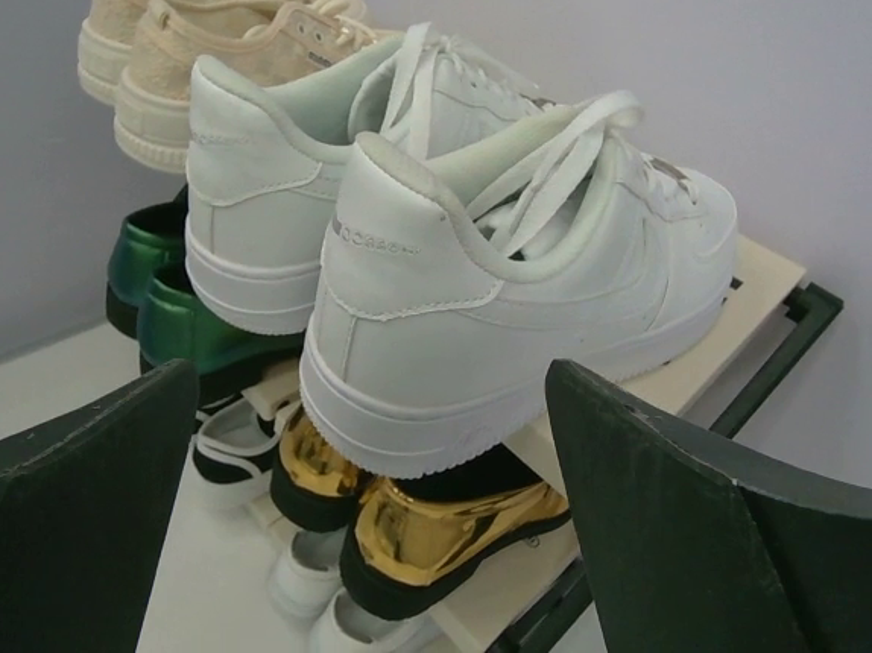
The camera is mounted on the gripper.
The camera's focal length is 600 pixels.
Measured from the fingertips, the sole @ [380, 596] is 26.3 centimeters away.
Aligning the TCP with the chunky white sneaker @ [347, 629] requires a shift to the left.
Only counting the approach direction, the chunky white sneaker @ [347, 629] is forward of the fingertip plane by 2.0 centimeters.
